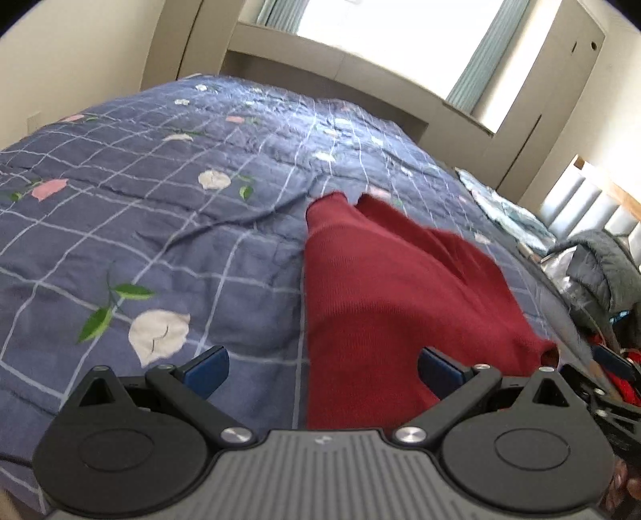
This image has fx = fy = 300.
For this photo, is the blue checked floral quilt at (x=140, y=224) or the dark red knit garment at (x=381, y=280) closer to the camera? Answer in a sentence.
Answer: The nearer to the camera, of the blue checked floral quilt at (x=140, y=224) and the dark red knit garment at (x=381, y=280), is the dark red knit garment.
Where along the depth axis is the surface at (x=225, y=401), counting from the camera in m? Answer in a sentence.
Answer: The surface at (x=225, y=401) has a depth from the camera of 0.156 meters.
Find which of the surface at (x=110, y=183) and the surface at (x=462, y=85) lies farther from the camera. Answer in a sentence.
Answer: Looking at the surface at (x=110, y=183) and the surface at (x=462, y=85), the one further back is the surface at (x=462, y=85).
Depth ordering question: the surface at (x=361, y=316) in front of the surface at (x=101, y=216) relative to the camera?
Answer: Yes.
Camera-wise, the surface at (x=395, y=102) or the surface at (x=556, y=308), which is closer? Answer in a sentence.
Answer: In the comparison between the surface at (x=395, y=102) and the surface at (x=556, y=308), the closer to the camera is the surface at (x=556, y=308).
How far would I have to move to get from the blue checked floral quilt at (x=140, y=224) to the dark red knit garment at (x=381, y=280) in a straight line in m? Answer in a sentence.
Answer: In the real scene, the blue checked floral quilt at (x=140, y=224) and the dark red knit garment at (x=381, y=280) are separated by 0.220 meters, point to point.
